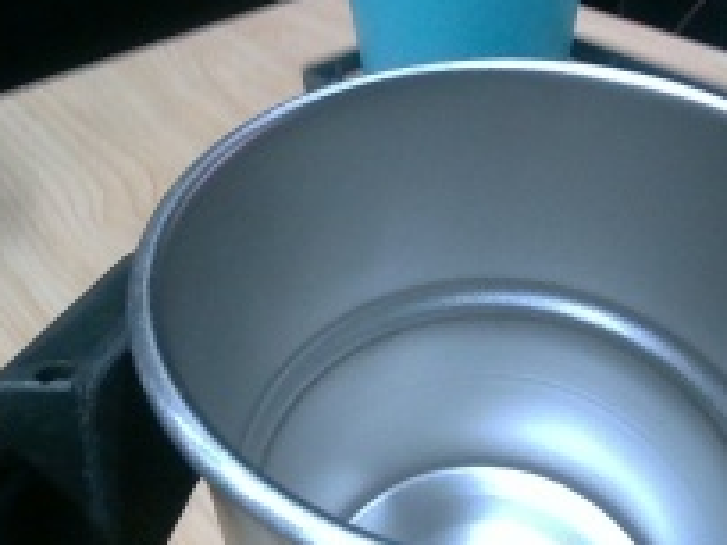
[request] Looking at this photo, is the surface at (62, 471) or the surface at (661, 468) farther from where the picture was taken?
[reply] The surface at (661, 468) is the more distant one.
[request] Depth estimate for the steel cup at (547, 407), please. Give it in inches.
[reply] The steel cup at (547, 407) sits about 5.1 inches away.
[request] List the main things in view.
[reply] Metal container, teal object, dark gripper parts, wood-grain surface
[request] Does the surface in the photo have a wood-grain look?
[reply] Yes, it does.
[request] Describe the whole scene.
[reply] A shiny metal container with a rounded rim fills much of the view, seen from above so its inside is visible. Dark gripper-like parts are at the left, and a teal object stands behind the container. Everything is set against a light wood-grain surface, with dark areas at the top corners.
